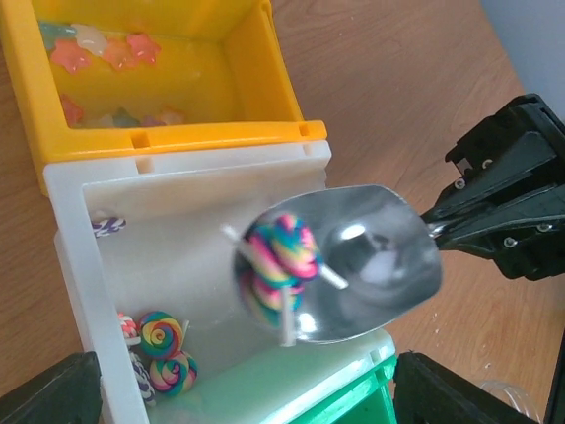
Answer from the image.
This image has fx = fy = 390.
lateral gap from the gripper to the yellow bin at (220, 71) - 2.1 centimetres left.
the scoop at (373, 239) from gripper fingertips - 10.8 centimetres.
wrist cam up-down from the gripper's centerline to the yellow bin at (220, 71) - 6.4 centimetres up.
